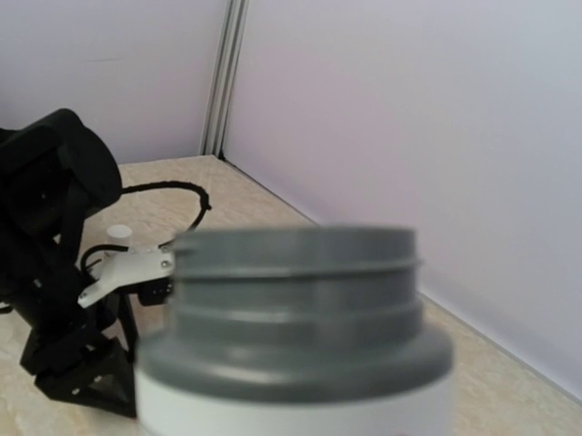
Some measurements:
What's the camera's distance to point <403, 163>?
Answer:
The distance from the camera to point <403, 163> is 67.0cm.
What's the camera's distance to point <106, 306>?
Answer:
The distance from the camera to point <106, 306> is 33.7cm.
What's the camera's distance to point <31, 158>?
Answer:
The distance from the camera to point <31, 158> is 26.1cm.
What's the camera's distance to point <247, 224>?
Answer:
The distance from the camera to point <247, 224> is 70.9cm.
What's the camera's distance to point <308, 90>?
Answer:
The distance from the camera to point <308, 90> is 77.6cm.
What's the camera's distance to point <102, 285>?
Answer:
The distance from the camera to point <102, 285> is 31.6cm.
